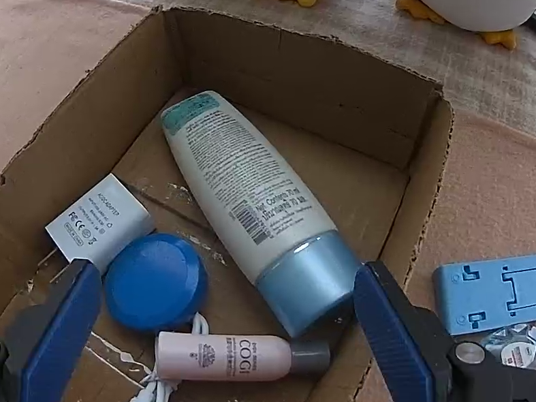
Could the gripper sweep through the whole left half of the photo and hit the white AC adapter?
yes
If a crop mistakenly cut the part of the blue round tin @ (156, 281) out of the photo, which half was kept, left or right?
right
